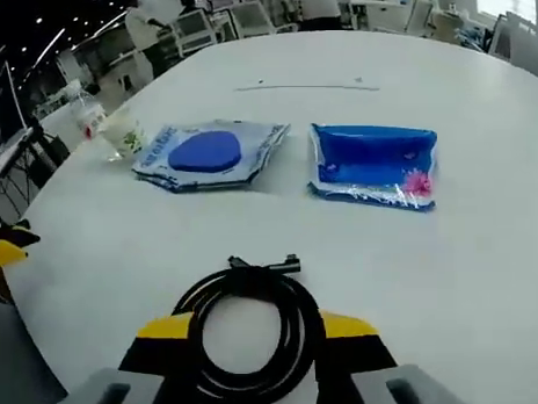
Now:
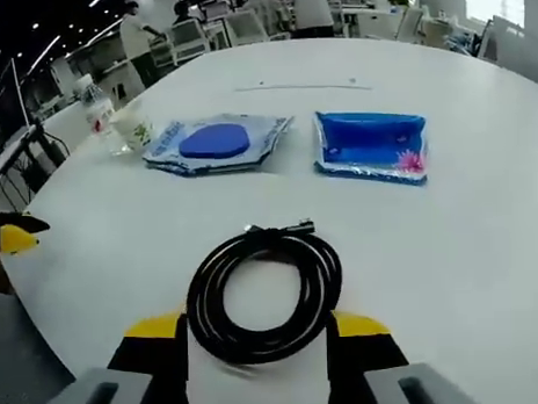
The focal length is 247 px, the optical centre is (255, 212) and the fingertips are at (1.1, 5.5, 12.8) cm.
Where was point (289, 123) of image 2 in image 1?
[285, 132]
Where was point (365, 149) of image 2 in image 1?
[367, 166]
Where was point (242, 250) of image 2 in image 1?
[224, 286]
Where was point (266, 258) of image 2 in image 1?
[247, 295]
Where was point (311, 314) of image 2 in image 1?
[291, 358]
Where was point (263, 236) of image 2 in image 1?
[245, 273]
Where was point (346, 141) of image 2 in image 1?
[345, 157]
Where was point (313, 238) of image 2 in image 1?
[294, 282]
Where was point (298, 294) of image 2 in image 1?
[278, 335]
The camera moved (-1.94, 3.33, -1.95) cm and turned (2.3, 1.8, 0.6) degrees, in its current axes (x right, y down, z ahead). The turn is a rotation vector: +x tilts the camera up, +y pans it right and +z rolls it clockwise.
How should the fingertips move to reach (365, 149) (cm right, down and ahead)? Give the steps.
In image 1: (367, 166)
Lens distortion: too large to triangulate
Depth by eye ≈ 24.9 cm
Right of the camera ≈ 12.3 cm
Down from the camera ≈ -7.0 cm
Offset = (right, down, depth) - fingertips = (12.3, -7.0, 24.9) - (1.1, 5.5, 12.8) = (11.2, -12.5, 12.1) cm
Is that point where the fingertips would close? no
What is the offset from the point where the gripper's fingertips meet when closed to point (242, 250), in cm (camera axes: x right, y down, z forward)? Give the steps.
In image 1: (224, 286)
Lens distortion: small
With the camera's turn undone = (224, 286) rotated by (-2.3, -1.8, -0.6) degrees = (216, 298)
Disparity in y = 298 - 250 = 48 px
Pixels from centre = 298 - 212 = 86 px
Depth = (focal length * move down - pixels from centre * move ahead) / disparity = (247 * 3.33 - 86 * (-1.95)) / 48 = (822.51 - (-167.7)) / 48 = 990.21 / 48 = 20.6 cm
Right of the camera = (x - centre x) * depth / focal length = (242 - 255) * 20.6 / 247 = -1.1 cm
Down from the camera = (y - centre y) * depth / focal length = (250 - 212) * 20.6 / 247 = 3.2 cm
Offset = (right, down, depth) - fingertips = (-1.1, 3.2, 20.6) - (1.1, 5.5, 12.8) = (-2.2, -2.3, 7.8) cm
Is that point where the fingertips would close? no
